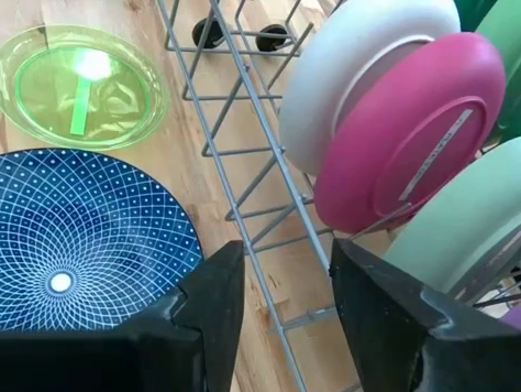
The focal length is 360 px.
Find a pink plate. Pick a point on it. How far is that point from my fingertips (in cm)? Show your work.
Where the fingertips would meet: at (294, 255), depth ≈ 10.9 cm
Pink plate: at (414, 129), depth ≈ 25.6 cm
Forward = object depth - fingertip depth = 25.6 - 10.9 = 14.7 cm
Right of the fingertips ≈ 10.2 cm
Down from the fingertips ≈ -6.6 cm
Distance = sqrt(forward^2 + right^2 + down^2) = sqrt(14.7^2 + 10.2^2 + (-6.6)^2) = 19.1 cm
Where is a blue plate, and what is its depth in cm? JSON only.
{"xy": [53, 239], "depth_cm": 27.4}
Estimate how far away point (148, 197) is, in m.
0.313
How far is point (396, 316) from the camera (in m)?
0.068
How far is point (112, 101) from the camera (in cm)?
36.2
